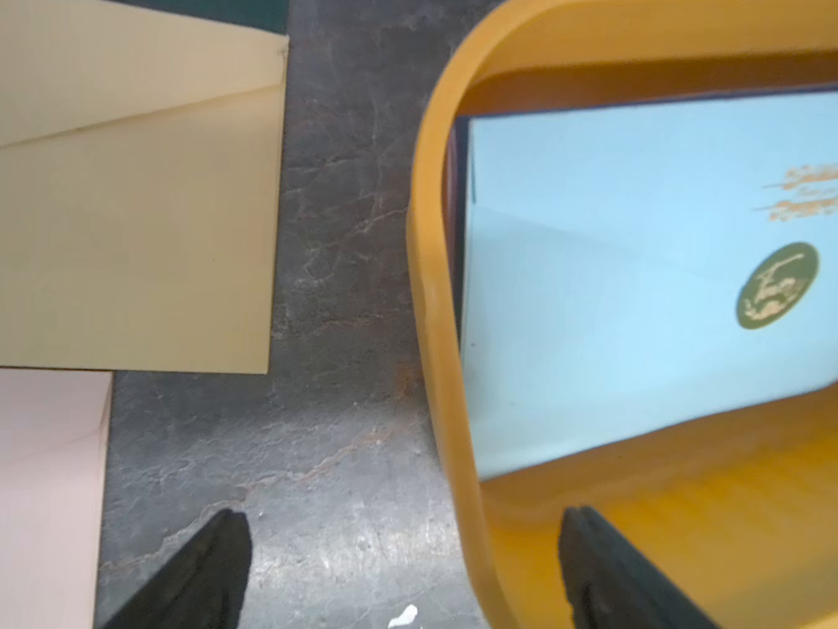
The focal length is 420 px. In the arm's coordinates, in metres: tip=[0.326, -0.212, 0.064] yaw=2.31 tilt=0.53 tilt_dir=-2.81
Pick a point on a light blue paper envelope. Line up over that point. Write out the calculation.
Light blue paper envelope: at (632, 210)
Where the gripper would land: (367, 439)
Error right in the picture ≈ 0.067 m
Error up in the picture ≈ 0.072 m
Picture right, in the arm's axes = (cos(yaw), sin(yaw)) = (cos(2.31), sin(2.31)) = (-0.674, 0.739)
Picture up, in the arm's axes = (-sin(yaw), cos(yaw)) = (-0.739, -0.674)
Move = error right × picture right + error up × picture up = 0.067 × (-0.674, 0.739) + 0.072 × (-0.739, -0.674) = (-0.098, 0.001) m
Target = tip + move = (0.326, -0.212) + (-0.098, 0.001) = (0.228, -0.211) m
Distance to move = √((-0.098)² + 0.001²) = 0.098 m
Lined up to begin with (within 0.02 m)? 0.098 ≥ 0.02, so no
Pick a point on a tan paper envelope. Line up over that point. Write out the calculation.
Tan paper envelope: at (45, 207)
Where the gripper would land: (367, 439)
Error right in the picture ≈ -0.100 m
Error up in the picture ≈ 0.075 m
Picture right, in the arm's axes = (cos(yaw), sin(yaw)) = (cos(2.31), sin(2.31)) = (-0.674, 0.739)
Picture up, in the arm's axes = (-sin(yaw), cos(yaw)) = (-0.739, -0.674)
Move = error right × picture right + error up × picture up = -0.100 × (-0.674, 0.739) + 0.075 × (-0.739, -0.674) = (0.012, -0.124) m
Target = tip + move = (0.326, -0.212) + (0.012, -0.124) = (0.338, -0.336) m
Distance to move = √(0.012² + (-0.124)²) = 0.125 m
Lined up to begin with (within 0.02 m)? 0.125 ≥ 0.02, so no
